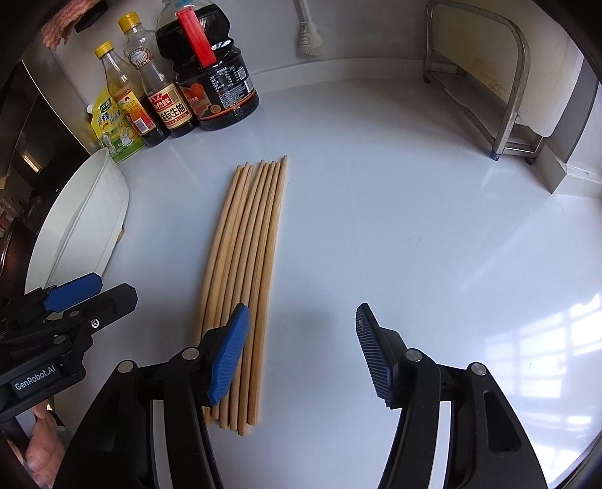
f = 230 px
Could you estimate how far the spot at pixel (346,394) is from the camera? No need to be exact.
13 centimetres
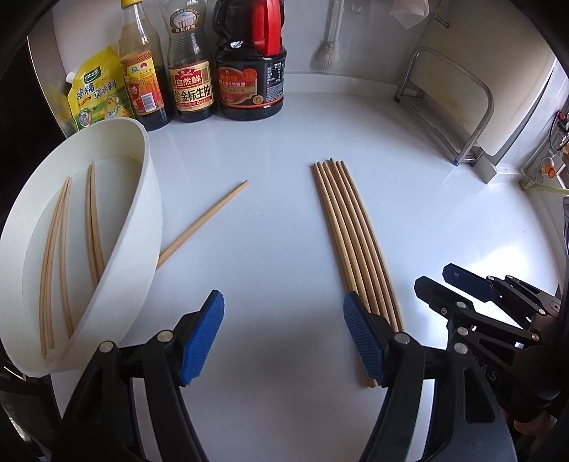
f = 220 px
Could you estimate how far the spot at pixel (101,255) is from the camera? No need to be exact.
15 centimetres
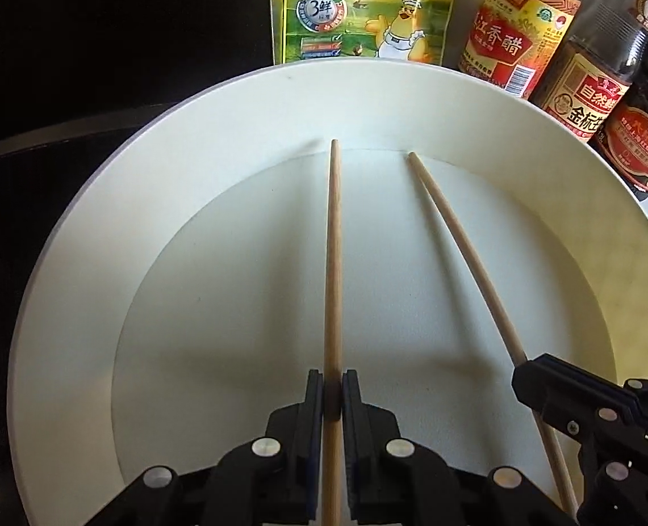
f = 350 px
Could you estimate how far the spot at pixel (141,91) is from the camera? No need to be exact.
22 centimetres
